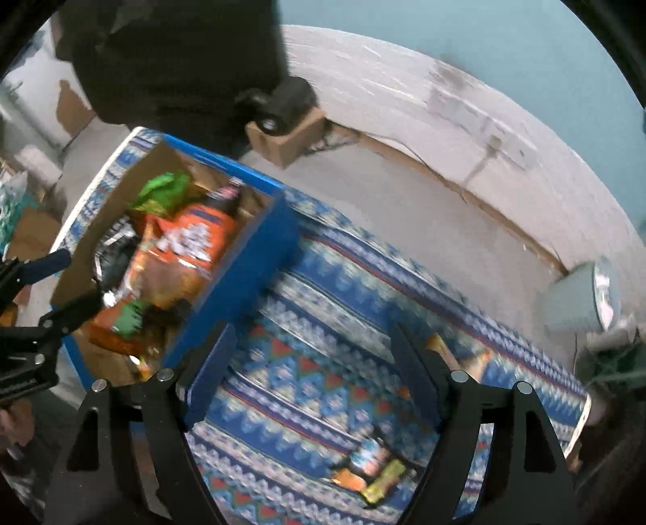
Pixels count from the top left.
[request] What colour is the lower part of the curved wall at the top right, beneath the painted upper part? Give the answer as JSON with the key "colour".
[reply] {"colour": "white"}
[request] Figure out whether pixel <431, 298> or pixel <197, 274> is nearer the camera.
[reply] pixel <197, 274>
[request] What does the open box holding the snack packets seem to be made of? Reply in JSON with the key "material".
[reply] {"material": "cardboard"}
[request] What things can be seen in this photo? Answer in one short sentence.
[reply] There is a box of snack packets, a patterned cloth with a few more packets on it, black gripper parts, a small bin, a wall with sockets and a dark object on a small block.
